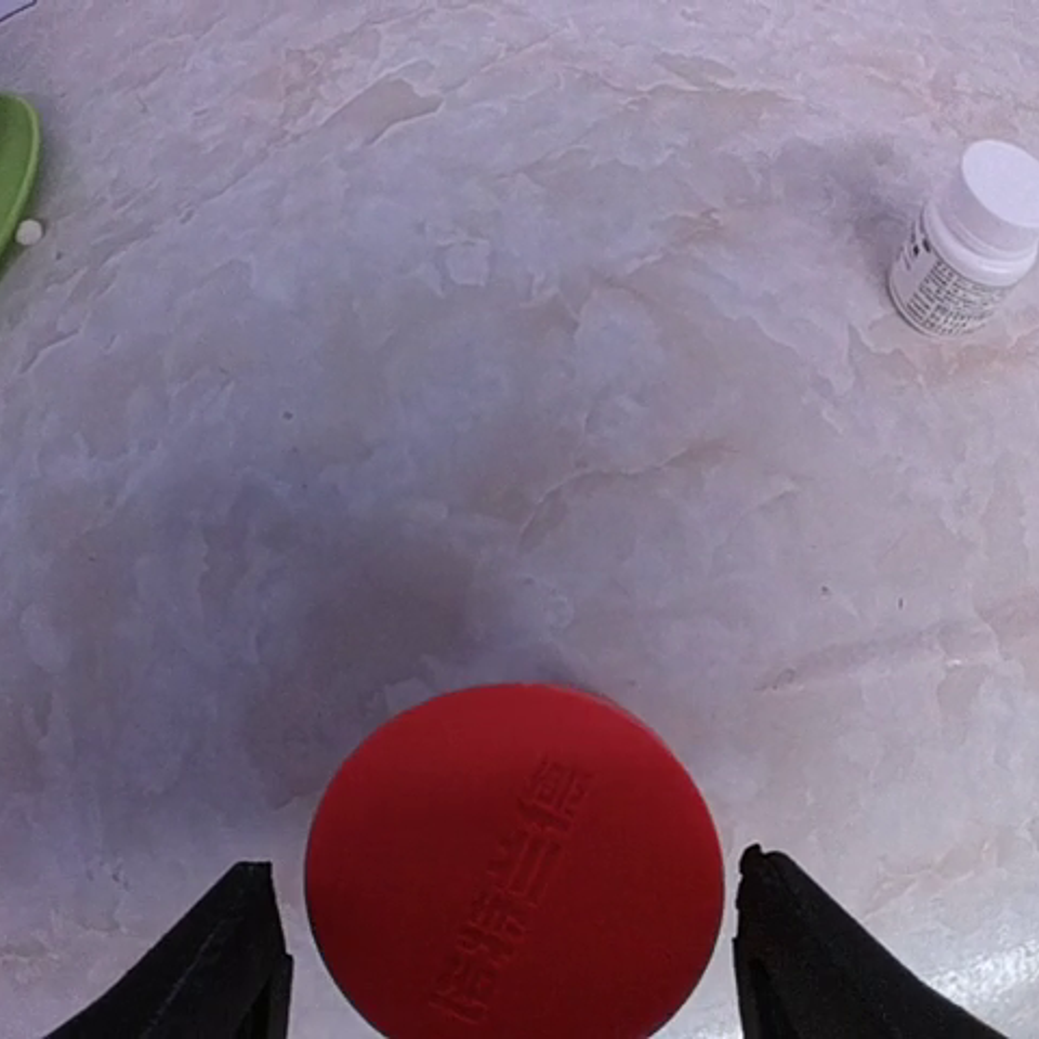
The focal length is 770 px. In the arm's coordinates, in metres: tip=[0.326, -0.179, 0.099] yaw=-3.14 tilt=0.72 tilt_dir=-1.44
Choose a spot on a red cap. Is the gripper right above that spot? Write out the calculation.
Red cap: pixel (514, 864)
Spot straight below the gripper: (510, 899)
Gap right in the image ~ 0.002 m
Gap up in the image ~ 0.007 m
Image right, in the arm's axes = (cos(yaw), sin(yaw)) = (cos(-3.14), sin(-3.14)) = (-1.000, -0.002)
Image up, in the arm's axes = (-sin(yaw), cos(yaw)) = (0.002, -1.000)
Move = gap right * image right + gap up * image up = 0.002 * (-1.000, -0.002) + 0.007 * (0.002, -1.000) = (-0.002, -0.007) m
New position = tip + move = (0.326, -0.179) + (-0.002, -0.007) = (0.324, -0.186) m
Length of the move = sqrt((-0.002)**2 + (-0.007)**2) = 0.007 m
Lined up (within 0.02 m)? 0.007 < 0.02, so yes
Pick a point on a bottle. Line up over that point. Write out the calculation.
Bottle: pixel (970, 247)
Spot straight below the gripper: (510, 899)
Gap right in the image ~ 0.115 m
Gap up in the image ~ 0.130 m
Image right, in the arm's axes = (cos(yaw), sin(yaw)) = (cos(-3.14), sin(-3.14)) = (-1.000, -0.002)
Image up, in the arm's axes = (-sin(yaw), cos(yaw)) = (0.002, -1.000)
Move = gap right * image right + gap up * image up = 0.115 * (-1.000, -0.002) + 0.130 * (0.002, -1.000) = (-0.115, -0.130) m
New position = tip + move = (0.326, -0.179) + (-0.115, -0.130) = (0.211, -0.309) m
Length of the move = sqrt((-0.115)**2 + (-0.130)**2) = 0.174 m
Lined up to begin with (within 0.02 m)? 0.174 >= 0.02, so no
